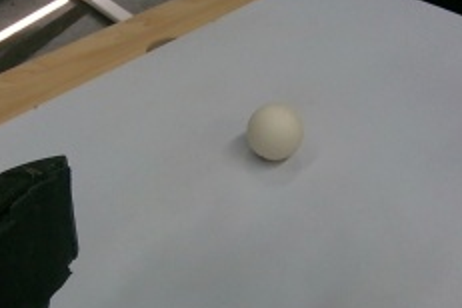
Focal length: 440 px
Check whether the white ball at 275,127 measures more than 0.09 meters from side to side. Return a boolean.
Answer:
False
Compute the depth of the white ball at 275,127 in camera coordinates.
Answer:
29.6 centimeters.
